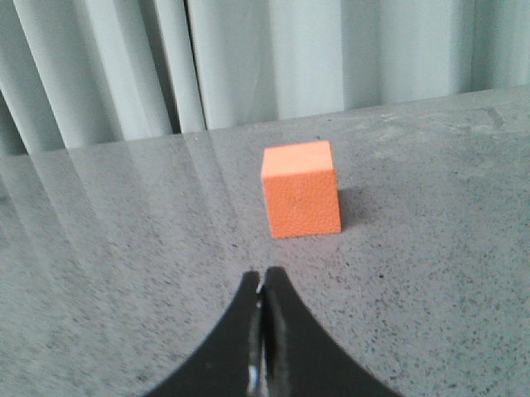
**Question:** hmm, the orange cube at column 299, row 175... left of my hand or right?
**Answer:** Right

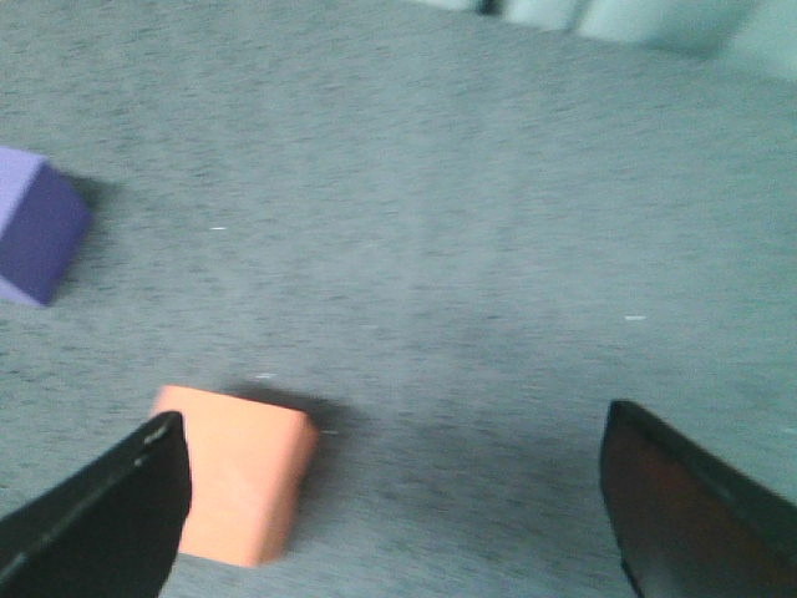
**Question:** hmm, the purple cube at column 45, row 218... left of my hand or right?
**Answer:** Left

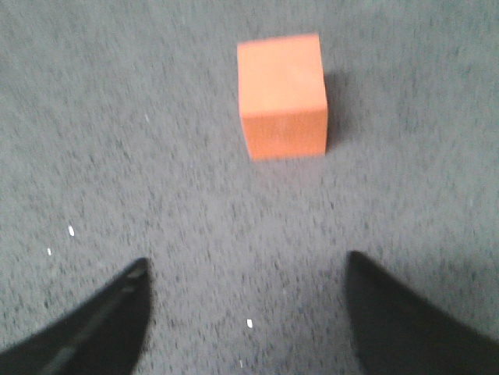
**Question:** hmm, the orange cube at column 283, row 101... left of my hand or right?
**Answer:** Right

